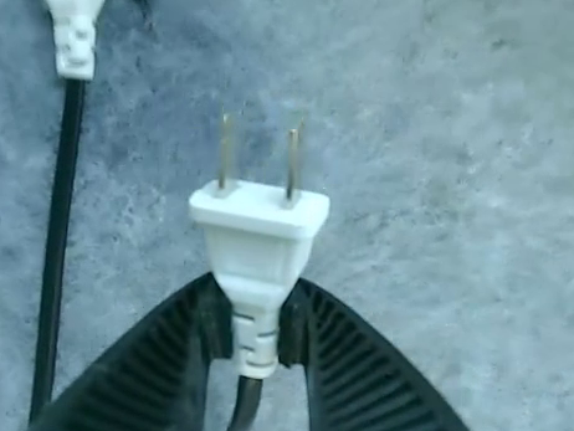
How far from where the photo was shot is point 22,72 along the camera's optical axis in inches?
6.07

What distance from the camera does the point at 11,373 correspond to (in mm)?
161

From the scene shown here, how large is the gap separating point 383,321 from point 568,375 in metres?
0.06

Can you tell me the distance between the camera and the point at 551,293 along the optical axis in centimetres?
17.5

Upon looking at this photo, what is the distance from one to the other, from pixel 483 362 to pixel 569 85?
0.294 ft

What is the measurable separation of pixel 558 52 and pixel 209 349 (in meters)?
0.14

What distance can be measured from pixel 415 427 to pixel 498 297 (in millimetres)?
99

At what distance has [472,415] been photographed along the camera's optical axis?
176 millimetres

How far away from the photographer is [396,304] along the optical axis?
17.0 centimetres

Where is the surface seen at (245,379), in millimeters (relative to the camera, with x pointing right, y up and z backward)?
(-9, -36, -125)

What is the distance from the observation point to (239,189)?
0.369 feet

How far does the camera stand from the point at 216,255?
0.11 metres

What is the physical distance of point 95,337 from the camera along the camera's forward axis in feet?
0.53

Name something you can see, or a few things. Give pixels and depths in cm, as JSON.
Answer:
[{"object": "white two-prong plug", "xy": [259, 227], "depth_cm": 10.6}]

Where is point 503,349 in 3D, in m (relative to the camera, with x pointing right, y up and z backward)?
(0.067, -0.041, -0.175)
